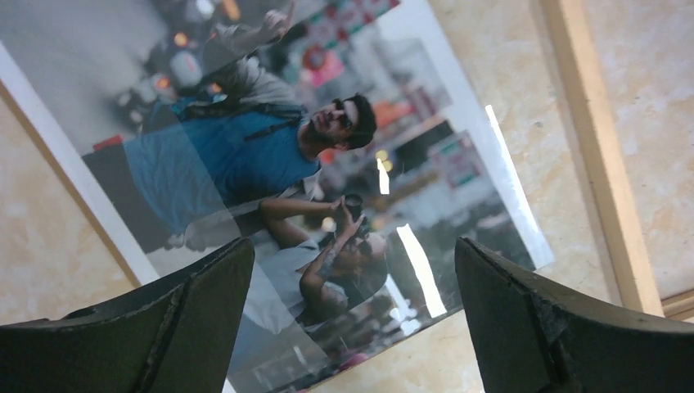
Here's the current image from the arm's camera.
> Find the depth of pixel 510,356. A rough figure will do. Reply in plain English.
That's 10 cm.
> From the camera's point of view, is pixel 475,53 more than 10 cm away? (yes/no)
Yes
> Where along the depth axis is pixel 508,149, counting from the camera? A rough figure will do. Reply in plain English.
Looks like 27 cm.
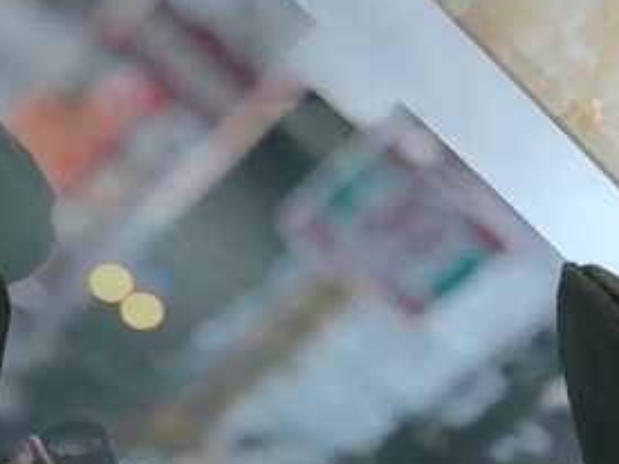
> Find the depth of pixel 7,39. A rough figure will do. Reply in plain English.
That's 17 cm.
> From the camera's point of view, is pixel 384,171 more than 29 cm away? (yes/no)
No
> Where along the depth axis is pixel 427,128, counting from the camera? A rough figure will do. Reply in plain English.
Looks like 18 cm.
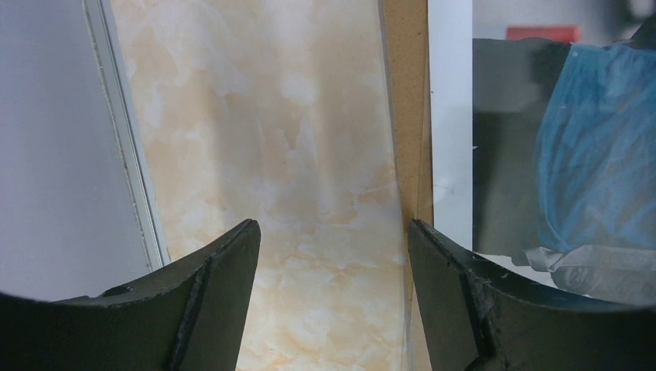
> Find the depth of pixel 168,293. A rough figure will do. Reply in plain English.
That's 7 cm.
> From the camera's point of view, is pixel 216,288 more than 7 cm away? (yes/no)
Yes
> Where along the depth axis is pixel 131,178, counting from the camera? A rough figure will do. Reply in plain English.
Looks like 24 cm.
